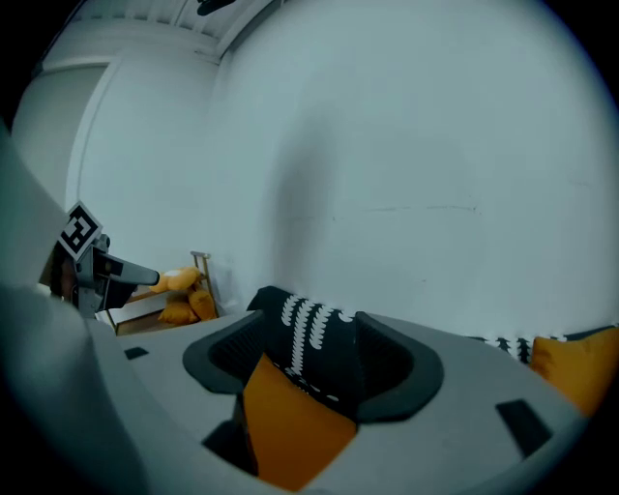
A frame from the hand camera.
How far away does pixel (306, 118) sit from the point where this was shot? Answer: about 0.389 metres
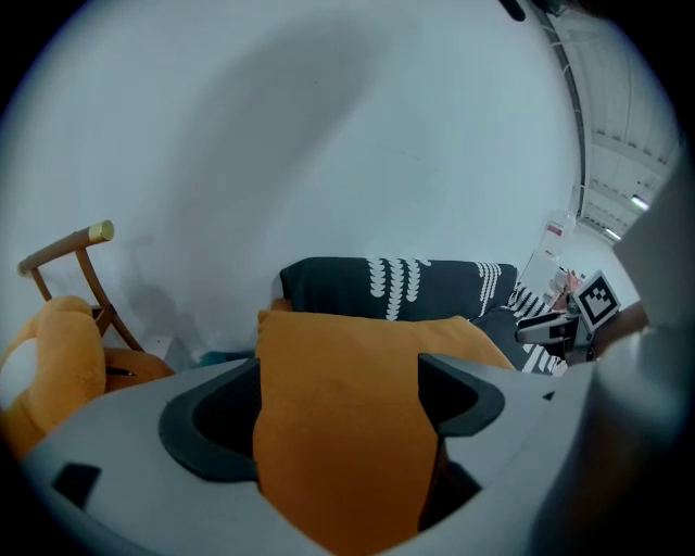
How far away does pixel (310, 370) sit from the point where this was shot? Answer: about 0.182 metres
